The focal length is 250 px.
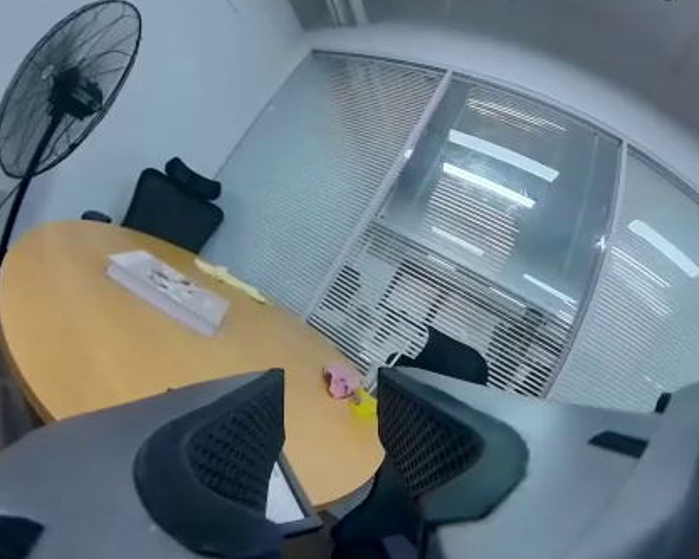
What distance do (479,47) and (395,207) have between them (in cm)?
129.8

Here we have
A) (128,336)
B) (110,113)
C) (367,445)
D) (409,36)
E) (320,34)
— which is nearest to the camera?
(128,336)

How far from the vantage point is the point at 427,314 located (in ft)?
3.60

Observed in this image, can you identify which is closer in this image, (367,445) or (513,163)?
(367,445)

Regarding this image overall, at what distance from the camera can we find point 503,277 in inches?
41.05

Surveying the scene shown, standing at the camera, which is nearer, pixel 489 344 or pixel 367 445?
pixel 367 445

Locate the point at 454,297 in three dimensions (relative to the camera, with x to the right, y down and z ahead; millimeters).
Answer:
(459, 87, 1082)

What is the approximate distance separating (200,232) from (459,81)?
1793 millimetres

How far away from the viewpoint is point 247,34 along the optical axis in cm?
119.3

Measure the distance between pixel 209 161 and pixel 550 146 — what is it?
6.793 feet

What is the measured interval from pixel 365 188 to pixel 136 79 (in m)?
1.46

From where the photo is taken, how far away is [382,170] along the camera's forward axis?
1222 mm

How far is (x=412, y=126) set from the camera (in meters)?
1.22

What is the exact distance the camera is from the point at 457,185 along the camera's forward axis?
1.14 m

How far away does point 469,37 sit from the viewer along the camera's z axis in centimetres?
117.9

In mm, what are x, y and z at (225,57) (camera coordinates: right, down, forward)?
(-811, -1456, 1183)

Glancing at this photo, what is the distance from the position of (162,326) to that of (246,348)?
200mm

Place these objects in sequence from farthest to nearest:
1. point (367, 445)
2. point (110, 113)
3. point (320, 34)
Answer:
1. point (320, 34)
2. point (110, 113)
3. point (367, 445)

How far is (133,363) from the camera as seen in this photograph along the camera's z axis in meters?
0.28

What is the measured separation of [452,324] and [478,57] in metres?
1.61

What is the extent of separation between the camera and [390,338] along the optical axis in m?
1.12

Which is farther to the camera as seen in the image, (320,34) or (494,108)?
(320,34)

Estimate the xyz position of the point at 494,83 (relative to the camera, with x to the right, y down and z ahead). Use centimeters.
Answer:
(87.2, -110.7, 110.6)
